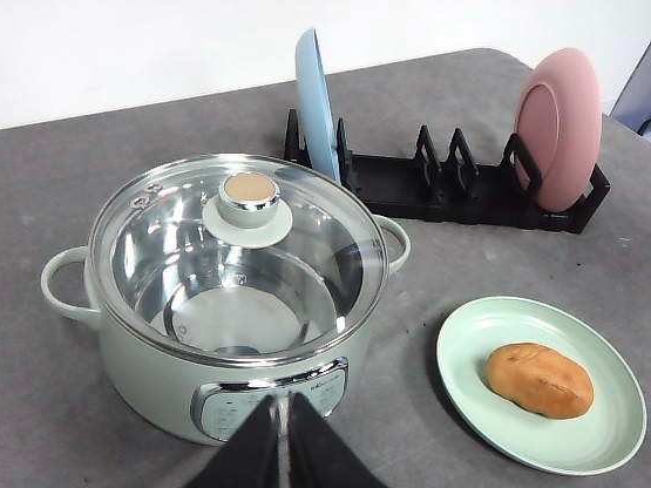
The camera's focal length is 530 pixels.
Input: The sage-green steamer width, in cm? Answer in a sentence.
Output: I'd put it at 24.6 cm.
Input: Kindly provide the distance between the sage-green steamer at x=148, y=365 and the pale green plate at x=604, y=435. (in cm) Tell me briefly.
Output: Approximately 42.7 cm.
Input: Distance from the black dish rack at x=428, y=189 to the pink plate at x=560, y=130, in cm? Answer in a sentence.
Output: They're about 16.6 cm apart.
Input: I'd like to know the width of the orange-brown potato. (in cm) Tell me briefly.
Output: Probably around 6.2 cm.
